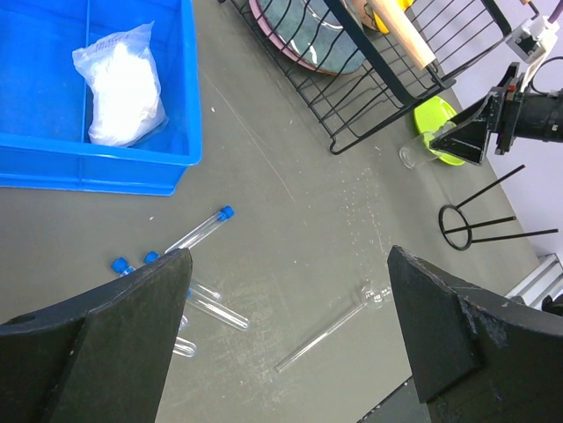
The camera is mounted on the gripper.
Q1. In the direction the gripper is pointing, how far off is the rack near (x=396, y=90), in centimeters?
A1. 25.3 cm in the pointing direction.

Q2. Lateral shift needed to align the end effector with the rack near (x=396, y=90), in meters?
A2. Approximately 0.114 m right.

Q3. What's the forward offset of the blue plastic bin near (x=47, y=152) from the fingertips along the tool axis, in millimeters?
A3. Roughly 104 mm.

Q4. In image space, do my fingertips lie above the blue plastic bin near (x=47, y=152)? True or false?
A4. False.

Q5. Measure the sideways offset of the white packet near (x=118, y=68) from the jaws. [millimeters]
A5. It's 147 mm left.

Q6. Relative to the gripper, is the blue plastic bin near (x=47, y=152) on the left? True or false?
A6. true

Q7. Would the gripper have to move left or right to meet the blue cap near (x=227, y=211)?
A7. The blue cap near (x=227, y=211)? left.

